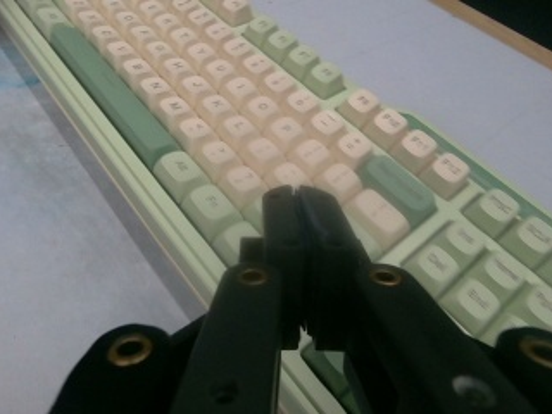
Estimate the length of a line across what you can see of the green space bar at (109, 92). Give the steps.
Actual span ≈ 1.7 cm
Opposite edges: (97, 102), (123, 82)
Apparent span = √((123 - 97)² + (102 - 82)²) = 33 px
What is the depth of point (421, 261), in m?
0.152
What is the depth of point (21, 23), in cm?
22.5
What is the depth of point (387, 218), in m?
0.161
